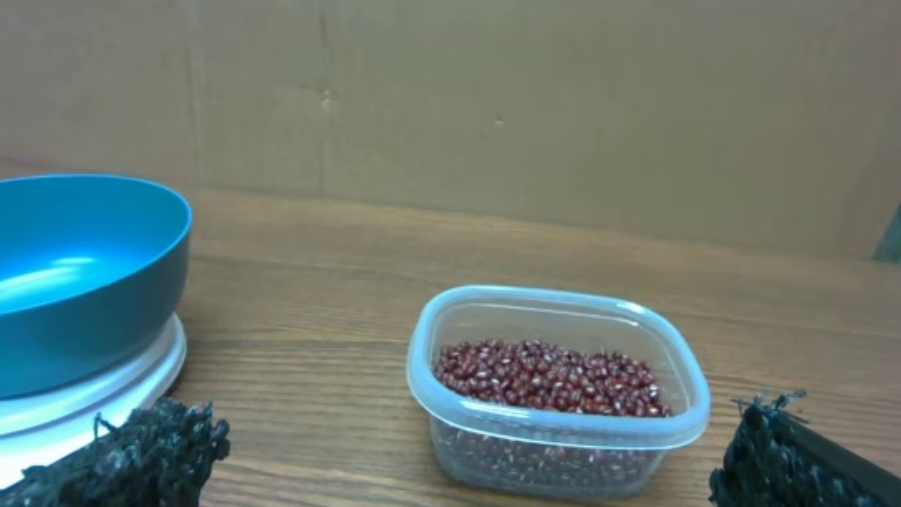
Prompt: If this photo were placed immediately to the left of another photo, would the bowl located at [70, 241] be closer to the join than to this photo's outer edge?
Response: no

Prompt: If you faced the camera, which of your ears, right or left, would be farther from the scale located at [14, 433]?
Response: left

